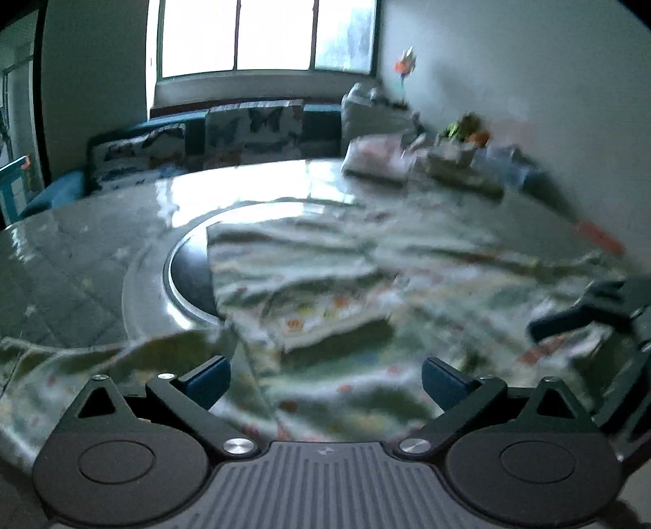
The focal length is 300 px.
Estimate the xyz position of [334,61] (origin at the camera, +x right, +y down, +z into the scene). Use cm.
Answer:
(6.4, -212.8, 229.6)

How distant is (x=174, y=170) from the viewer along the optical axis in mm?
1426

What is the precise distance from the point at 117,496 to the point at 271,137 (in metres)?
1.86

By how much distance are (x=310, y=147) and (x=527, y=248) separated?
5.704 feet

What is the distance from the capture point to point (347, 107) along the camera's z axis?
1772 millimetres

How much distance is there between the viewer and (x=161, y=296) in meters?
0.23

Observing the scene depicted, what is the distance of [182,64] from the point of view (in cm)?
179.7

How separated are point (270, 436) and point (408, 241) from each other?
0.839 feet

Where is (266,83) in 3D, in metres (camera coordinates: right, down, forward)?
(-0.513, -1.693, 2.080)

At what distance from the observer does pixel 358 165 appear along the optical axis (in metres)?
0.52

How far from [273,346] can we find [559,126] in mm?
1901

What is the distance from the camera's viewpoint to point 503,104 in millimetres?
1439

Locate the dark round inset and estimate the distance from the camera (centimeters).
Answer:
[191,277], 26.1 centimeters

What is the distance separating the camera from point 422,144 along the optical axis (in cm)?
62.7

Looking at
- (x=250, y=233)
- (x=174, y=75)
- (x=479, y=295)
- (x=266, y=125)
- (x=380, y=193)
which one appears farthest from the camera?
(x=174, y=75)

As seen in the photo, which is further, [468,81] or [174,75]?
[174,75]

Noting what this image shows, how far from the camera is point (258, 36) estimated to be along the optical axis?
1.91m

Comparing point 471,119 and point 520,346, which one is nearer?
point 520,346
